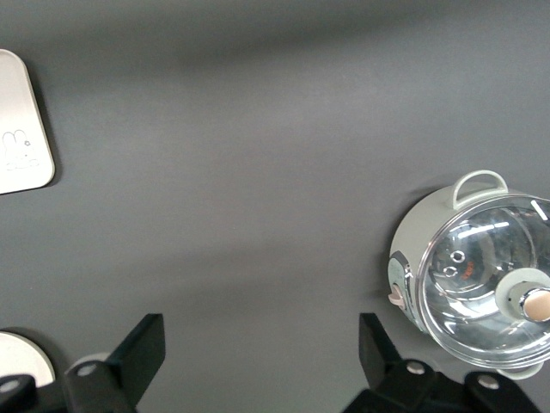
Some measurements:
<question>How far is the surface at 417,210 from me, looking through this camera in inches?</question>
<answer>Approx. 20.2 inches.</answer>
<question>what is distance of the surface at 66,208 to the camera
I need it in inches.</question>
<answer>Approx. 22.7 inches.</answer>
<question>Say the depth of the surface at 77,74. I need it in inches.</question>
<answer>Approx. 21.1 inches.</answer>
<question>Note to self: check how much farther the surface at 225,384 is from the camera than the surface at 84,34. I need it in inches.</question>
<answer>Approx. 4.2 inches.</answer>
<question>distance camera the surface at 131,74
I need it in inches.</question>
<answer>Approx. 21.0 inches.</answer>
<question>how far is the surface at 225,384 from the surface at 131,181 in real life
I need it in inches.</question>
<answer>Approx. 16.3 inches.</answer>
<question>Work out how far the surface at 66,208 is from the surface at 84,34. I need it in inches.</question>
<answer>Approx. 11.3 inches.</answer>
